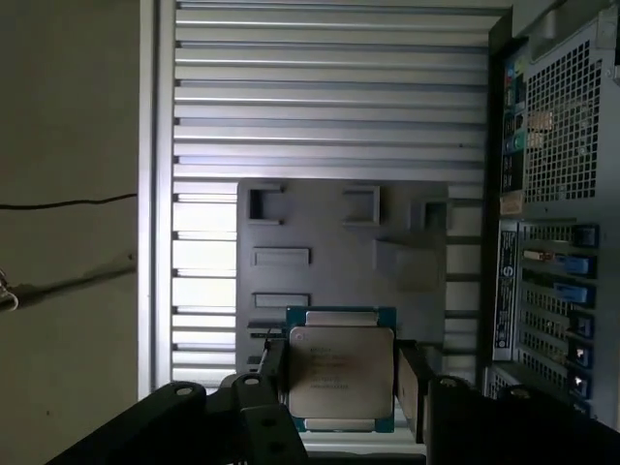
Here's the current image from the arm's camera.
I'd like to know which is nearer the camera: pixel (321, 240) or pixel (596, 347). pixel (596, 347)
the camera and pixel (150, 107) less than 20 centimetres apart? no
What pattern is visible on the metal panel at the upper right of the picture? A grid of small holes
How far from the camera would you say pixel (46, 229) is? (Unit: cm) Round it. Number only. 122
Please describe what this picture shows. A dark gripper holds a silvery square processor above a grey fixture on a slatted metal work surface, with a computer chassis along the right side.
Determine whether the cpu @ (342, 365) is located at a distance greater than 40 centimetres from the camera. no
